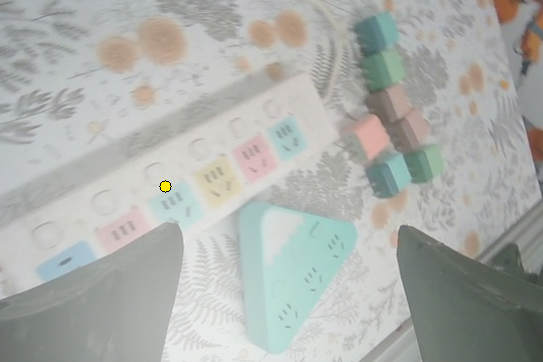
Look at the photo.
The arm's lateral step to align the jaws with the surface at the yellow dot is 9.5 cm to the left.
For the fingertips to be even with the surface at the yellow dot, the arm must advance 11.4 cm.
